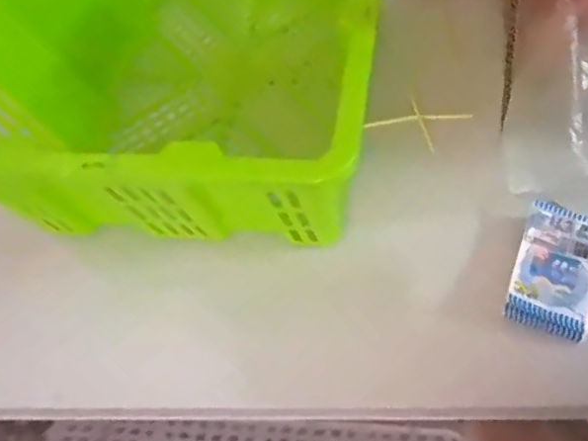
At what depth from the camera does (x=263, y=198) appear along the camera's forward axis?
17.55 inches

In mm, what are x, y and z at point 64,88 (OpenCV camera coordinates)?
(-218, -131, 615)

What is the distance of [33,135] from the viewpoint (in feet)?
1.876

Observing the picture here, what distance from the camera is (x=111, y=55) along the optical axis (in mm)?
681

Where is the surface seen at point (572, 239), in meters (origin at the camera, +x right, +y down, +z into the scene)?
(0.240, 0.017, 0.450)

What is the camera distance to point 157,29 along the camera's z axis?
2.405ft

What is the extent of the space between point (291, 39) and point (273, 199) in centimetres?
30.1

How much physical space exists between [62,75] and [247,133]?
185 millimetres

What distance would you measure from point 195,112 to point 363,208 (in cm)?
21.7

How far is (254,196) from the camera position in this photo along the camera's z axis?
0.443 meters

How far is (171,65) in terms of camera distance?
2.267 ft

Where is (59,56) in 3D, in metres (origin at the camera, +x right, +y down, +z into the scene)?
(-0.221, -0.161, 0.610)

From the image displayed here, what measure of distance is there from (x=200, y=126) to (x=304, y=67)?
0.426 ft

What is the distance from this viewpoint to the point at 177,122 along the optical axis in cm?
63.8

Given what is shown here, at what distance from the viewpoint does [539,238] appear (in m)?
0.456

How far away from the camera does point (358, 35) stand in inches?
16.69
